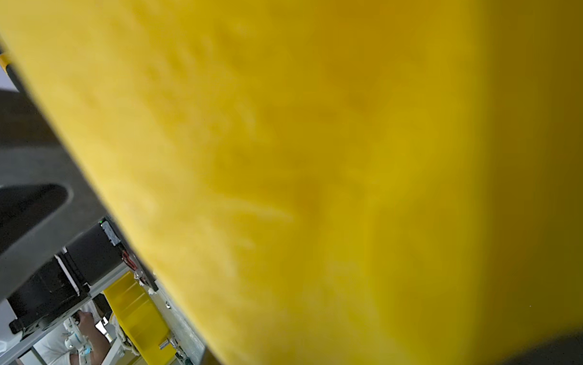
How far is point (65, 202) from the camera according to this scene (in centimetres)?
5.9

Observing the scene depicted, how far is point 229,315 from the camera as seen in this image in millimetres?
73

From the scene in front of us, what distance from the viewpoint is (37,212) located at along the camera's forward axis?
0.061m

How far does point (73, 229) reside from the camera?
0.212ft

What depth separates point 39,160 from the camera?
0.050 metres

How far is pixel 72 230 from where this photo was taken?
0.065m

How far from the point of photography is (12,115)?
0.162 feet

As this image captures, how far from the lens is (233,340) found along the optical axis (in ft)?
0.242
